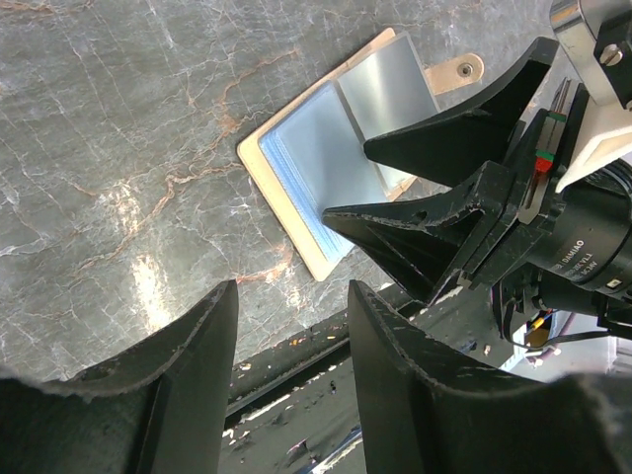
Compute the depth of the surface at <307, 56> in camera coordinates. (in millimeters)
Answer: 265 millimeters
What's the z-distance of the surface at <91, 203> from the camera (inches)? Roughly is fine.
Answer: 7 inches
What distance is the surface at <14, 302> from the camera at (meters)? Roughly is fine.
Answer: 0.17 meters
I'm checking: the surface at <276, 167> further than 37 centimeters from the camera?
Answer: no
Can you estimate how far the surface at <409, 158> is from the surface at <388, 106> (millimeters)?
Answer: 55 millimeters
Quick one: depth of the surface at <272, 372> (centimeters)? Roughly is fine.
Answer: 27 centimeters
